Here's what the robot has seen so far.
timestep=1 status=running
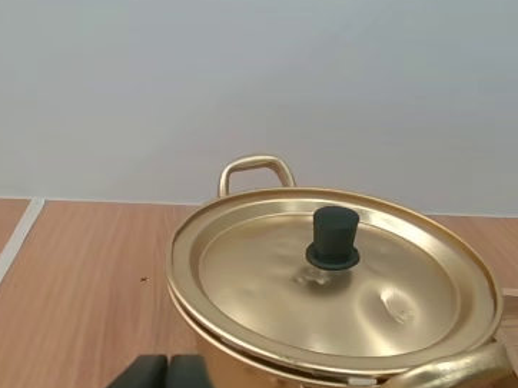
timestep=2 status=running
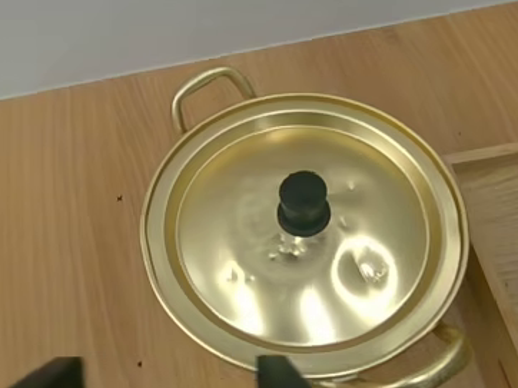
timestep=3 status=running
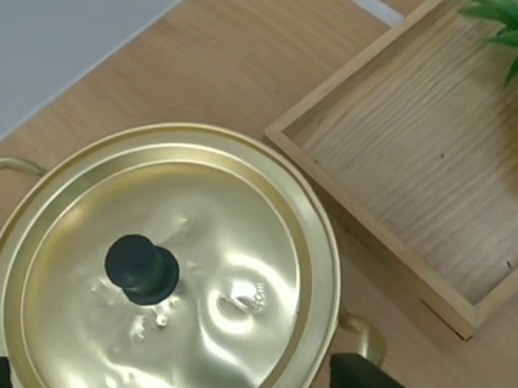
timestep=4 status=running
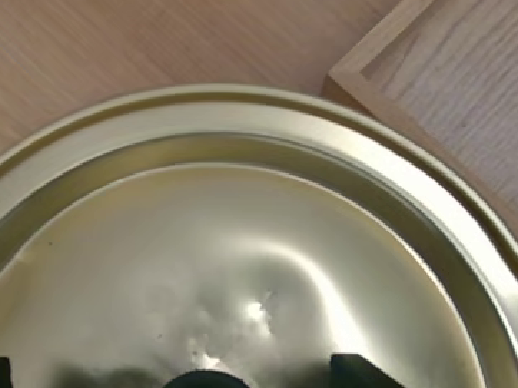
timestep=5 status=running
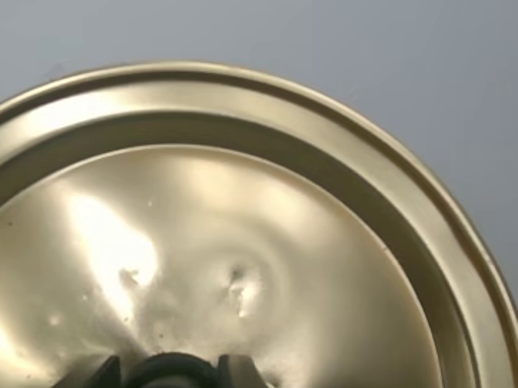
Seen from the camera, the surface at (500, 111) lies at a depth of 34.4 centimeters.
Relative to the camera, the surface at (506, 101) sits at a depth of 34.4 centimeters.
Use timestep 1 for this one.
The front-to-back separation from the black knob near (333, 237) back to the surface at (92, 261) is 12.9 centimeters.
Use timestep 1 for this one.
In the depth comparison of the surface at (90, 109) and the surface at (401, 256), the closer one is the surface at (401, 256).
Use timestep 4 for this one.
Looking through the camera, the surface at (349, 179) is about 14.0 centimeters away.
